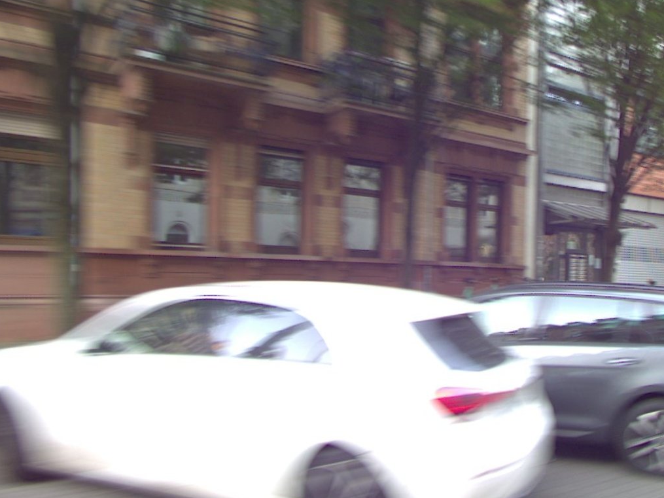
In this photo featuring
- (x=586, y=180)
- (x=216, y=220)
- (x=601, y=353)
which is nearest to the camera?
(x=601, y=353)

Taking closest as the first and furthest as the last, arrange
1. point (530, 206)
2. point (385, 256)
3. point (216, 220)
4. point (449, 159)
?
point (216, 220)
point (385, 256)
point (449, 159)
point (530, 206)

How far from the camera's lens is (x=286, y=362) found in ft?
11.8

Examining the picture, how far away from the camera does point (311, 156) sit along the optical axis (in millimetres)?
13666

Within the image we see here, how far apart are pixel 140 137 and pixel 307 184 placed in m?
3.37

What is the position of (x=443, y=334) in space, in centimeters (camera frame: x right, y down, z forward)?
(62, 45, 353)

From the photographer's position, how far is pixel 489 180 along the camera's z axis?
16592mm

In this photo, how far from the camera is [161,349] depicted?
4134mm

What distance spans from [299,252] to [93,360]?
9012 millimetres

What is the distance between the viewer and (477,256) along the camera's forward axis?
16.0m

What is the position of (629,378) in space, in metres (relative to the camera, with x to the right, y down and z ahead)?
(2.34, 0.98, 4.87)

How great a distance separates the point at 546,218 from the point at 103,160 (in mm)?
11458

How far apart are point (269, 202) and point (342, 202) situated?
2.92m

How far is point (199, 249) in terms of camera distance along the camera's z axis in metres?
12.4

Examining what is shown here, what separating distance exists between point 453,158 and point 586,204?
5.15m

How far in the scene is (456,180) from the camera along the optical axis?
17.7 meters

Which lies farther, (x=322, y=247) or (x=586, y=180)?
(x=586, y=180)

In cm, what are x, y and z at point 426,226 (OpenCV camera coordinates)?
(223, -49, 1504)

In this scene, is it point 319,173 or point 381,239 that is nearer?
point 319,173

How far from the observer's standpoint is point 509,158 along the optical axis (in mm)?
16579

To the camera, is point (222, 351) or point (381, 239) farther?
point (381, 239)

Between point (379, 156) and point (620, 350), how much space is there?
32.9 feet

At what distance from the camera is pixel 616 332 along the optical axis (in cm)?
501
